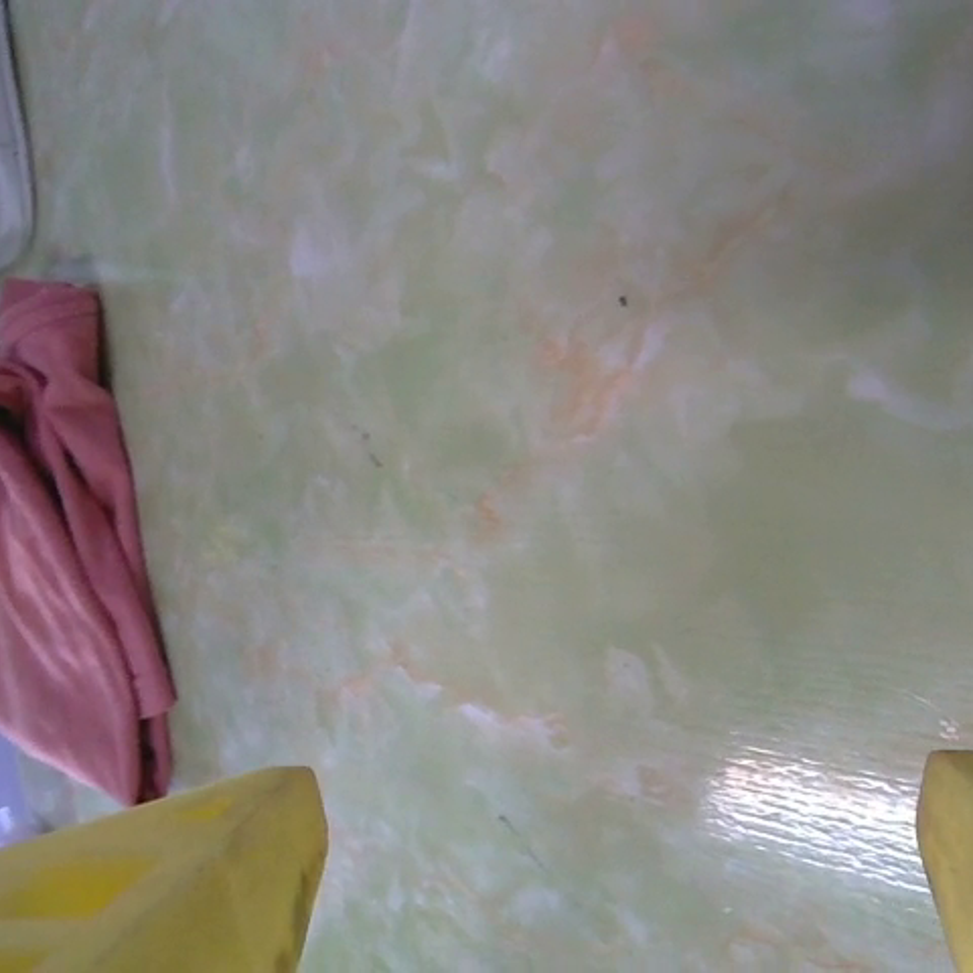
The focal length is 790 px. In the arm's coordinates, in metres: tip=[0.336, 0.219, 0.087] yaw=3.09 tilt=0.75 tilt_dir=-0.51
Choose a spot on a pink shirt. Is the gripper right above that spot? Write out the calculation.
Pink shirt: pixel (53, 588)
Where the gripper would land: (864, 639)
Error right in the image ≈ -0.375 m
Error up in the image ≈ -0.040 m (measured parallel to the ground, though from here the point appears above the landing spot)
Image right, in the arm's axes = (cos(yaw), sin(yaw)) = (cos(3.09), sin(3.09)) = (-0.999, 0.052)
Image up, in the arm's axes = (-sin(yaw), cos(yaw)) = (-0.052, -0.999)
Move = error right × image right + error up × image up = -0.375 × (-0.999, 0.052) + (-0.040) × (-0.052, -0.999) = (0.377, 0.020) m
Target = tip + move = (0.336, 0.219) + (0.377, 0.020) = (0.713, 0.239) m
Distance to move = √(0.377² + 0.020²) = 0.378 m
Lined up (within 0.02 m)? 0.378 ≥ 0.02, so no
